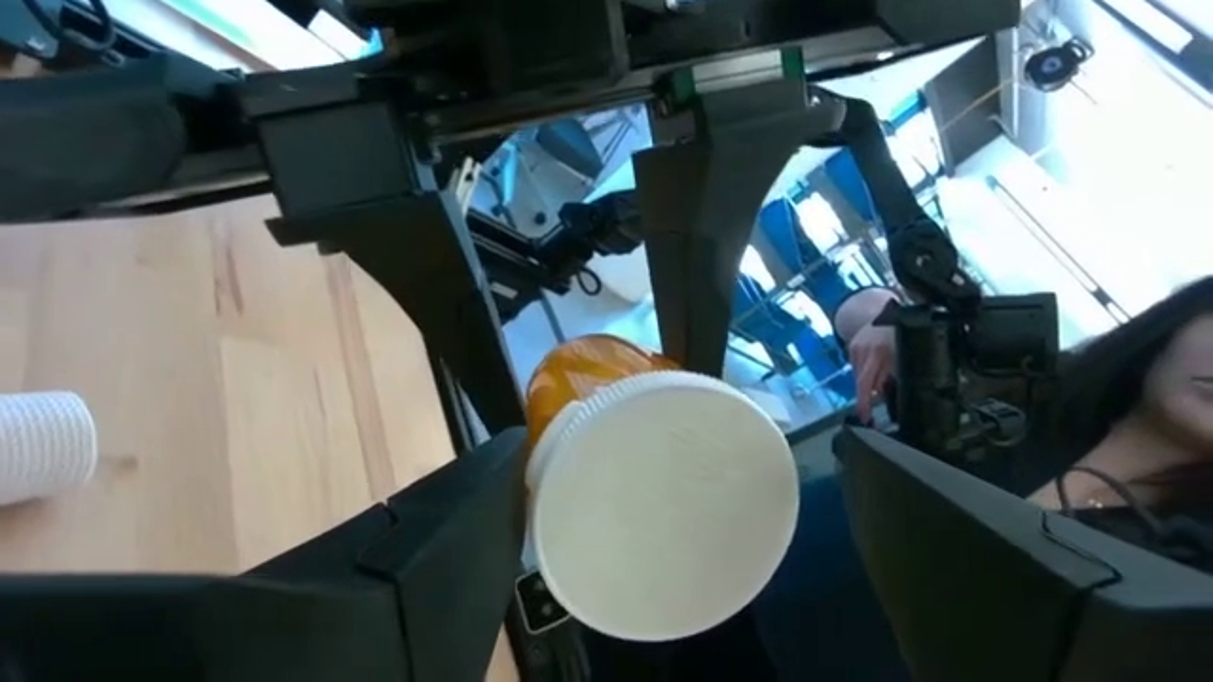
How far into the scene is the white cap, counting from the camera?
That's 9.5 cm.

How wide must the gripper open to fit around the white cap?
4.3 cm wide.

